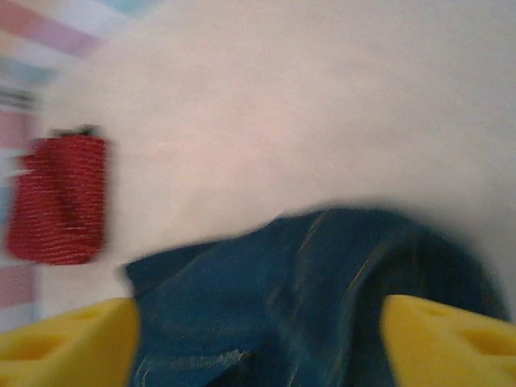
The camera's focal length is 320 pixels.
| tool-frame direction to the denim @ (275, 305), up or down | down |
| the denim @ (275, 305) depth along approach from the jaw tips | 11cm |
